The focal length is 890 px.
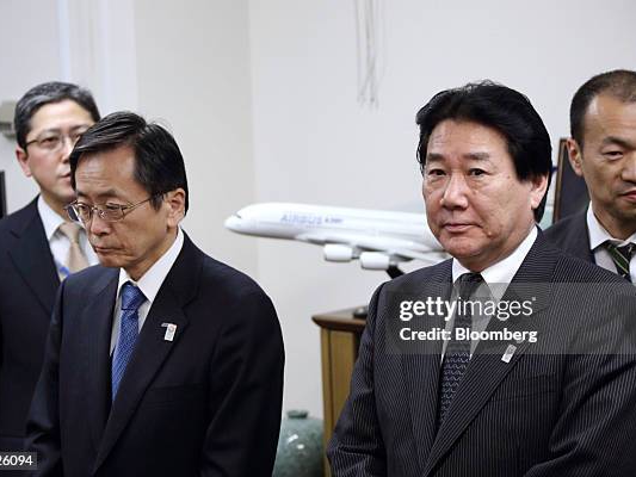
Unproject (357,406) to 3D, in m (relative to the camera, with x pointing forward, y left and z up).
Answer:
(1.70, -0.07, -0.32)

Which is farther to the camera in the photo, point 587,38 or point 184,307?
point 587,38

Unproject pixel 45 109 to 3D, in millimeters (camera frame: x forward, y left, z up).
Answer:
(2396, 729, 347)

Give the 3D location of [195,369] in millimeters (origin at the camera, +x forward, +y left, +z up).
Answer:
(1783, 245, -261)

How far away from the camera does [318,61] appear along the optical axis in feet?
12.2

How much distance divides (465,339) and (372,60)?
212 cm

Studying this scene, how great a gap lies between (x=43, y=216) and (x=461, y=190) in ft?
4.11

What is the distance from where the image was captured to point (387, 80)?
3.51 metres

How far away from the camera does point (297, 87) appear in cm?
381

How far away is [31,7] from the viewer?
3666mm

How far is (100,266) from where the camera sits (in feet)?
6.78

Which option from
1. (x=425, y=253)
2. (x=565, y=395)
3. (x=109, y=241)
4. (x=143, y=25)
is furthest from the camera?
(x=143, y=25)

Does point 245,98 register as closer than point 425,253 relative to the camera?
No

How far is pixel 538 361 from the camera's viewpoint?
59.9 inches

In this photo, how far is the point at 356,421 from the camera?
1.69 m

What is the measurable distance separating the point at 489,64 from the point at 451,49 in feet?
0.58

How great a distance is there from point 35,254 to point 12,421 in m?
0.42

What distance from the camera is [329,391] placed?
3.20m

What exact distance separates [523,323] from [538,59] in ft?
5.81

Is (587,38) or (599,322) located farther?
(587,38)

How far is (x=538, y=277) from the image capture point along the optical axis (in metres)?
1.61

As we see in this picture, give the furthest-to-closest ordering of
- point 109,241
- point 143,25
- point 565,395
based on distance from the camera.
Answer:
point 143,25 > point 109,241 > point 565,395

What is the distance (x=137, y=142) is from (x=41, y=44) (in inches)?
81.2
